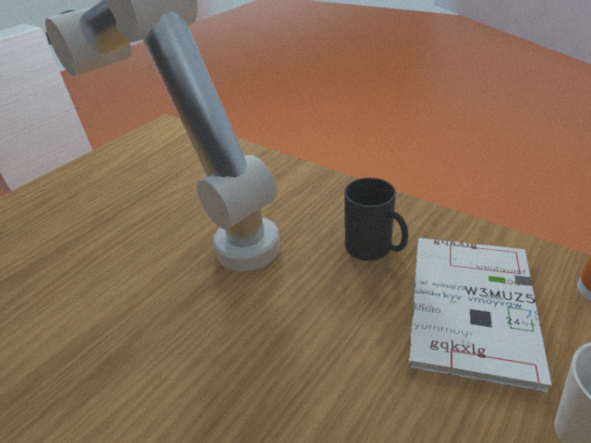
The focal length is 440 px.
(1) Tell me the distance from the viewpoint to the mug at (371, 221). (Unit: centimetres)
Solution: 64.7
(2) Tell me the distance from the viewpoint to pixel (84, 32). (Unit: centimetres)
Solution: 61.8
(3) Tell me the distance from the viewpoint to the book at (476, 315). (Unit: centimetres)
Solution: 58.3
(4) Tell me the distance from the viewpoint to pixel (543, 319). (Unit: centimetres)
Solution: 58.8
